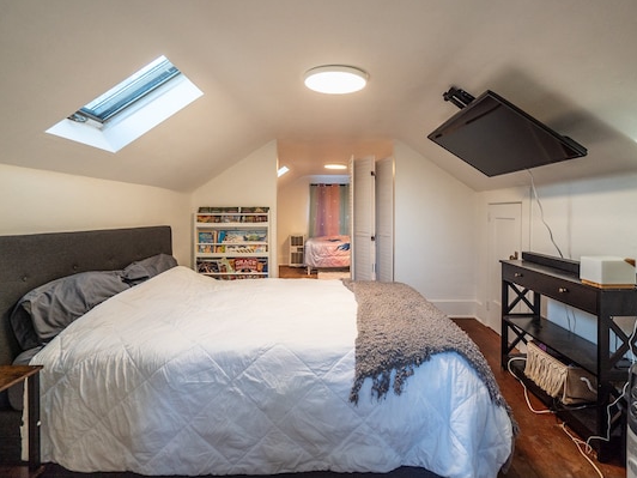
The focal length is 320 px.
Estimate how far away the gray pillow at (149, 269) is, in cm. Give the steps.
Edges: (122, 280), (175, 258)
True span ~ 41.5 cm
Span in pixels = sqrt((175 - 122)**2 + (280 - 258)**2) = 57 px
Distance = focal length * true span / span in pixels = 320 * 41.5 / 57 = 233.0 cm
